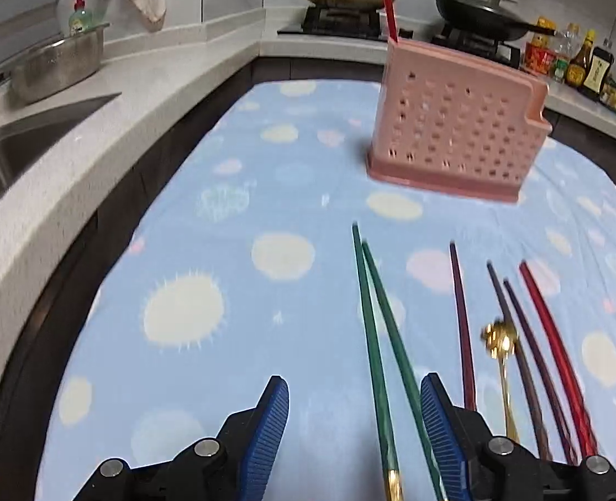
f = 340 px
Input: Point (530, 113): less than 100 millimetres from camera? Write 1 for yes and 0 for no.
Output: 0
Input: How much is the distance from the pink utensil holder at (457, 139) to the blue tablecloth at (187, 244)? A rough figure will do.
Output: 267 millimetres
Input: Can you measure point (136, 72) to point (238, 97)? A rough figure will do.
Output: 220 millimetres
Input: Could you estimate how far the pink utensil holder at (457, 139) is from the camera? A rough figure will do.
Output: 299 millimetres
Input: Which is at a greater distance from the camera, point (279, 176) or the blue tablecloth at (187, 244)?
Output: point (279, 176)
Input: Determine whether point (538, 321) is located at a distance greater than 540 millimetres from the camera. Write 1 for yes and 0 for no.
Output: 0
